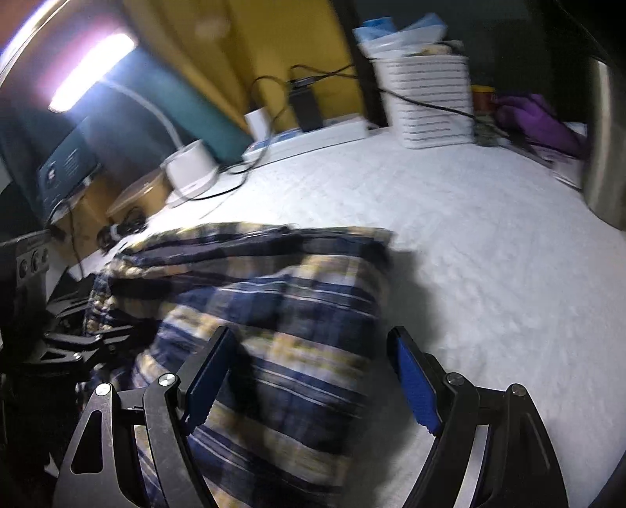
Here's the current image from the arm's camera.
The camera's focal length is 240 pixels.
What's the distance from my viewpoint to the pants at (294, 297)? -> Looks like 112 mm.
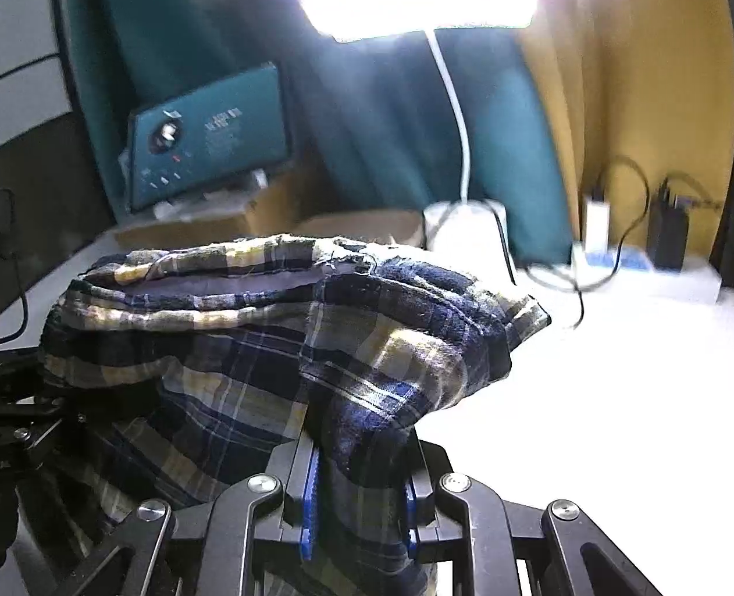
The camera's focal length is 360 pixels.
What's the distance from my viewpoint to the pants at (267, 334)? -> Looks like 118 mm.
